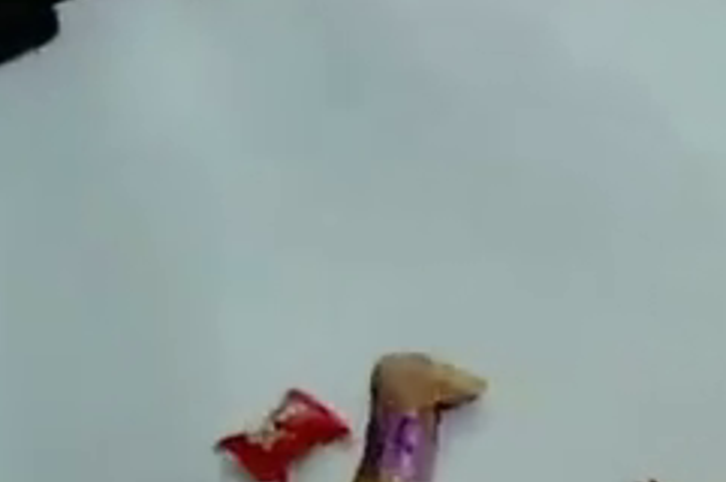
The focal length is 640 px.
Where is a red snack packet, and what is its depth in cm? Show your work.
Pixel: (299, 423)
Edge pixels: (244, 472), (324, 404)
Size in the image = sqrt((324 - 244)**2 + (472 - 404)**2) = 105 px
Physical size ~ 3.9 cm
Distance from the camera = focal length * physical size / size in the image = 640 * 3.9 / 105 = 23.8 cm
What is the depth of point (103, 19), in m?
0.481
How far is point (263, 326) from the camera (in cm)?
27.2
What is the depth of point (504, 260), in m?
0.289
